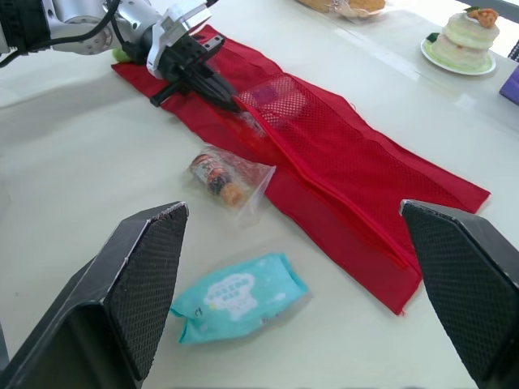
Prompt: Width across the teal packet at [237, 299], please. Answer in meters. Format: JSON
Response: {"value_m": 0.052}

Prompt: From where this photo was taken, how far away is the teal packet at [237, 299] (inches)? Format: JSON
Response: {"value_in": 9.3}

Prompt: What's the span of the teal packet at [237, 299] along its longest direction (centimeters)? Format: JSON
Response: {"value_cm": 9.5}

